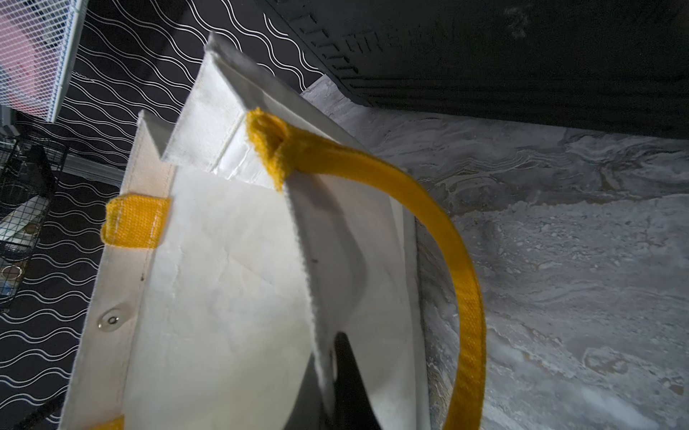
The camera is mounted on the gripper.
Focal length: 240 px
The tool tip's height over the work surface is 7.2 inches.
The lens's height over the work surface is 10.5 inches.
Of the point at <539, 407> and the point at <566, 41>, the point at <566, 41> is higher.
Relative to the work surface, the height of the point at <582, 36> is 4.2 inches.
